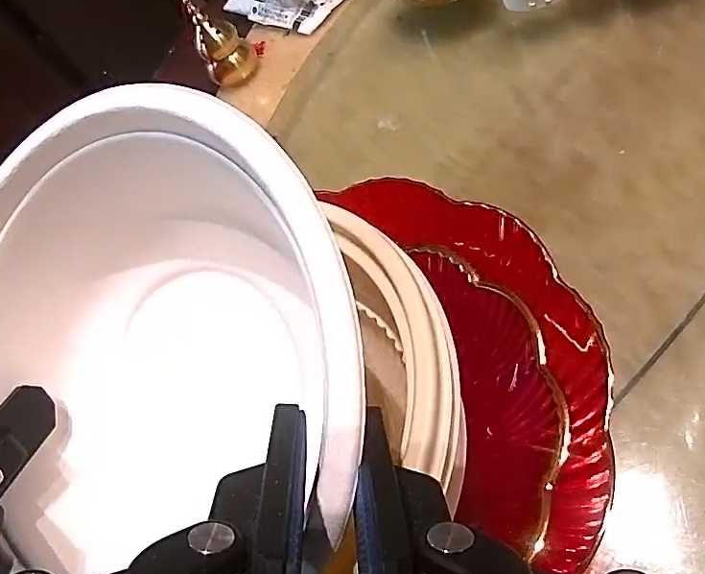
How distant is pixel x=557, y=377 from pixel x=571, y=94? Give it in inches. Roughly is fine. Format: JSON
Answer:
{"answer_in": 8}
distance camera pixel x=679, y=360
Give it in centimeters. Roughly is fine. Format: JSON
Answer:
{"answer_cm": 22}
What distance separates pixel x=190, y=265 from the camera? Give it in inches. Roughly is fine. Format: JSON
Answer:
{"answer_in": 7}
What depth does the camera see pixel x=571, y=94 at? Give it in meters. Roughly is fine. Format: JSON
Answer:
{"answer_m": 0.31}
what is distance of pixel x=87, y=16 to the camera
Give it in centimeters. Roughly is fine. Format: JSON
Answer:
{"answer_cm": 112}
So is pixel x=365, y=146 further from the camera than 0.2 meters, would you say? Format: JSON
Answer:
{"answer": true}
